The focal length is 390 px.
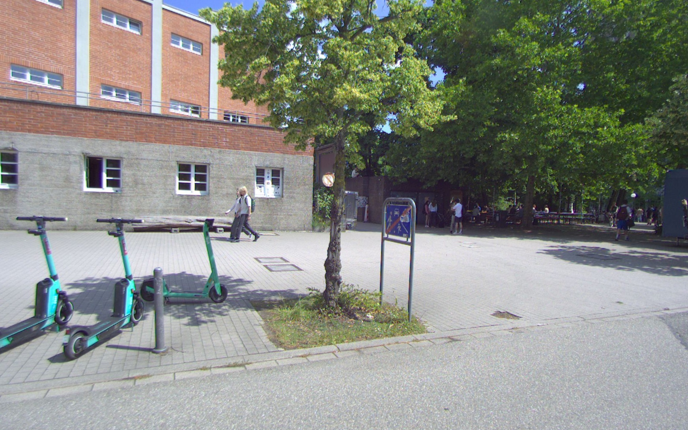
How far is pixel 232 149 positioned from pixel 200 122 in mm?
1459

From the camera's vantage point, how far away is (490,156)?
70.1 feet

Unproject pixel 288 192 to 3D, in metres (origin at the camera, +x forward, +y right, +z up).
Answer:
(16.26, -2.33, 0.91)

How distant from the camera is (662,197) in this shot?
15.9 m

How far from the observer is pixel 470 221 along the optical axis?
28103 mm

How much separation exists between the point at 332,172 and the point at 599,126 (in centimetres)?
1538

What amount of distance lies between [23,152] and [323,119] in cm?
1200

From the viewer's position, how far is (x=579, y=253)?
12.6 metres

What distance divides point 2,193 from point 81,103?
3657 mm

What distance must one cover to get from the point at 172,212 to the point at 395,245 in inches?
318

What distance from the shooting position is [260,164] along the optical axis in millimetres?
15952

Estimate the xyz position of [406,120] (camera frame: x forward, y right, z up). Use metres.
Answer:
(5.48, 0.88, 1.28)

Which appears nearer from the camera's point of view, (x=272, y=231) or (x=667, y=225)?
(x=272, y=231)

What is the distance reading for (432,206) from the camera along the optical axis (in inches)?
966

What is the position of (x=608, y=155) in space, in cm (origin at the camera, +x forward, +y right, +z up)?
(1655, 1112, 241)

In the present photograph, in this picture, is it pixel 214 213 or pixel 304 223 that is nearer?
pixel 214 213

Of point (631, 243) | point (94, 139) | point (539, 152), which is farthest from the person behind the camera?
point (539, 152)

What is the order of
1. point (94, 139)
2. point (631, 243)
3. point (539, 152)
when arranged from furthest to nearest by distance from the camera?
point (539, 152)
point (631, 243)
point (94, 139)

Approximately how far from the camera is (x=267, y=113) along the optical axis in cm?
606

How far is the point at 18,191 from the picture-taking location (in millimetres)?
12431

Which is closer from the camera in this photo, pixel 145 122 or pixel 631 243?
pixel 145 122

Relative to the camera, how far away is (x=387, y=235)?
18.0 ft

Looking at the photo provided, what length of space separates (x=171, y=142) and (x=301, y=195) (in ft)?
17.6
